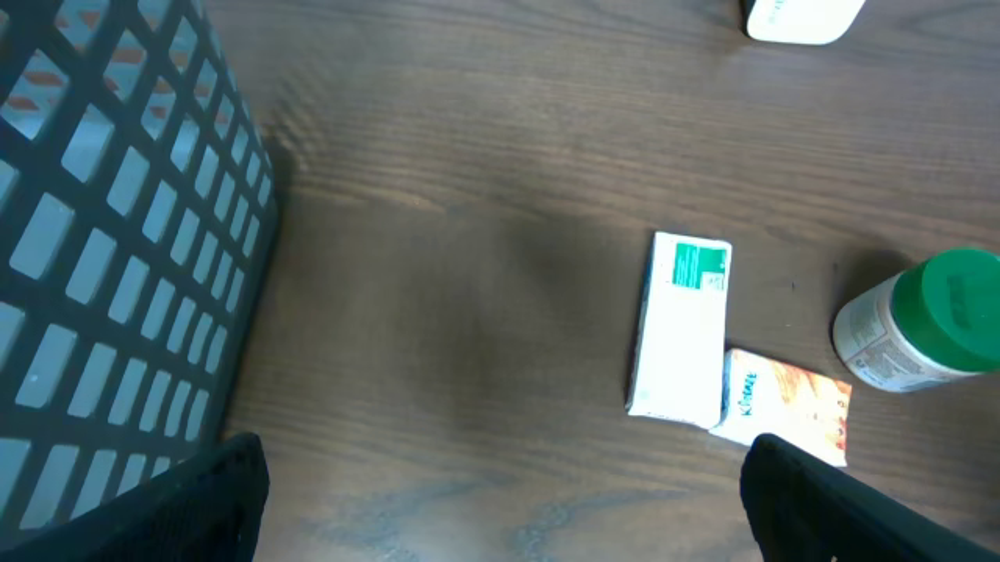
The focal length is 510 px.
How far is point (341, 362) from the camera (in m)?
0.331
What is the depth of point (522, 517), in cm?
29.7
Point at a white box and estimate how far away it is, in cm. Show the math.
Location: (682, 319)
Edge pixels: (672, 420), (698, 239)
Apparent size = √((698 - 672)² + (420 - 239)²) = 183 px
Real size ≈ 12.1 cm
Distance = focal length × real size / apparent size = 510 × 12.1 / 183 = 33.7 cm
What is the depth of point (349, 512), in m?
0.296
